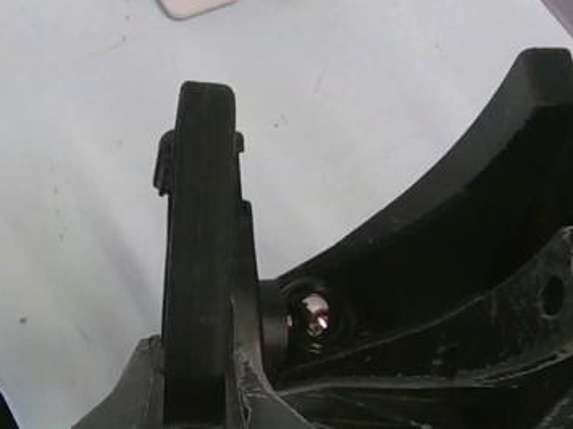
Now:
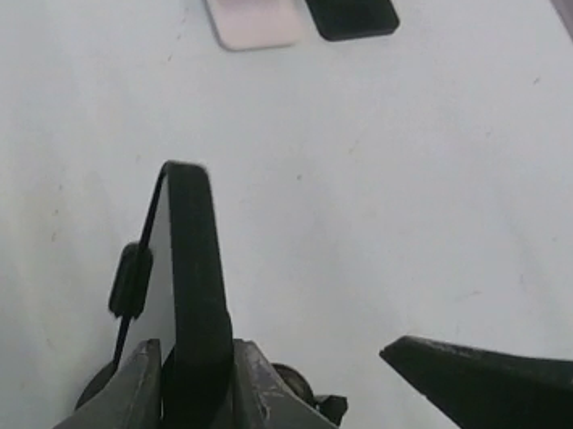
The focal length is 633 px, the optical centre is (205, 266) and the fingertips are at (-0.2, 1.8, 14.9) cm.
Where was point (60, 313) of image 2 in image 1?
[89, 306]
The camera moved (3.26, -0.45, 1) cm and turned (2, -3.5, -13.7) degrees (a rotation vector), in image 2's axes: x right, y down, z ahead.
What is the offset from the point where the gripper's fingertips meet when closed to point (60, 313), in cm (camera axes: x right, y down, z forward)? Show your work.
In image 1: (89, 306)
Lens distortion: small
Corrected for the turn = (89, 306) rotated by (-2, 3.5, 13.7) degrees = (119, 304)
Parallax in x = 119 − 60 = 59 px
Pixels from centre = 119 − 205 = -86 px
Depth = (focal length × move right − pixels from centre × move ahead) ÷ parallax = (633 × 3.26 − (-86) × 1) ÷ 59 = (2063.58 − (-86)) ÷ 59 = 2149.58 ÷ 59 = 36.4 cm
Right of the camera = (x − centre x) × depth ÷ focal length = (60 − 205) × 36.4 ÷ 633 = -8.3 cm
Down from the camera = (y − centre y) × depth ÷ focal length = (313 − 266) × 36.4 ÷ 633 = 2.7 cm
From the fingertips = (right, down, depth) − fingertips = (-8.3, 2.7, 36.4) − (-0.2, 1.8, 14.9) = (-8.1, 0.9, 21.5) cm
If I closed now, would that point be between the fingertips? no
